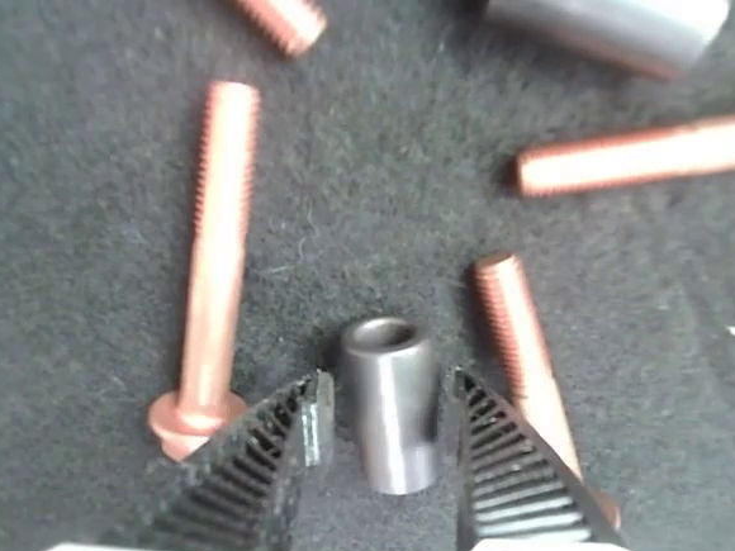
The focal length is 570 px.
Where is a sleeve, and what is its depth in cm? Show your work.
Position in the image: (389, 432)
Opposite edges: (380, 318), (415, 492)
Apparent span = sqrt((415 - 380)**2 + (492 - 318)**2) = 177 px
True span ~ 3.9 cm
Distance from the camera = focal length * true span / apparent span = 570 * 3.9 / 177 = 12.6 cm
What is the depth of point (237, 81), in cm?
11.7
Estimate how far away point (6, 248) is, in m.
0.13
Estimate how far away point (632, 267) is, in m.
0.13
